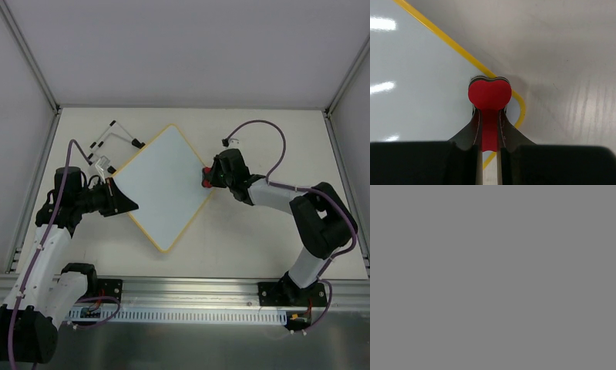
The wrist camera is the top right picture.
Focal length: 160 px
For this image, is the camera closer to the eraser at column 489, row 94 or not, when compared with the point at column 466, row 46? yes
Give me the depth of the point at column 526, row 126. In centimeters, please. 18.0 cm
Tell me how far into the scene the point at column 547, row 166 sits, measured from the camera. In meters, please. 0.031 m
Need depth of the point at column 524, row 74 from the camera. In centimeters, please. 18.0 cm
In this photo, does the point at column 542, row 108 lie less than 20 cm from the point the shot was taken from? yes
